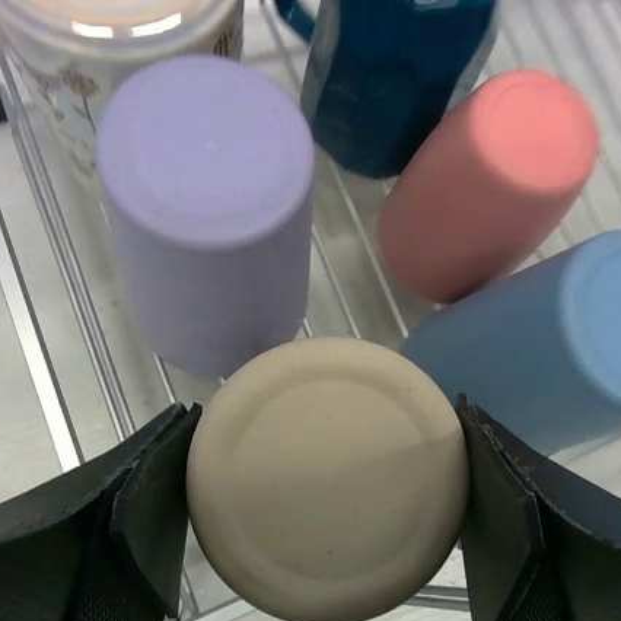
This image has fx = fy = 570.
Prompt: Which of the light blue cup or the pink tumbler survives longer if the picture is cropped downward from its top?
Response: the light blue cup

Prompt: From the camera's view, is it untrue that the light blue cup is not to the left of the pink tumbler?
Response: no

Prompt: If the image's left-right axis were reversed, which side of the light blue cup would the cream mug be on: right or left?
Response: right

